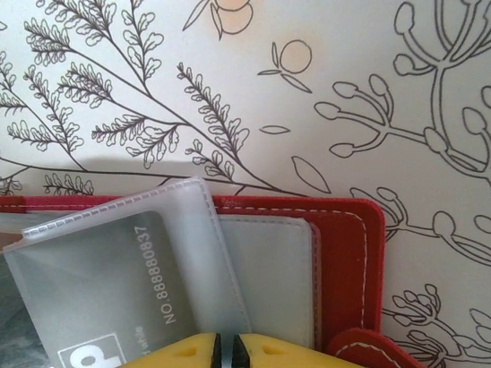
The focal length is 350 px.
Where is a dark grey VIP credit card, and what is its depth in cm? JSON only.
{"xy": [102, 286], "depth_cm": 8.6}
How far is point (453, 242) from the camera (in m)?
0.073
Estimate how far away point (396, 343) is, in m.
0.082
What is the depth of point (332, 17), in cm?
7.1
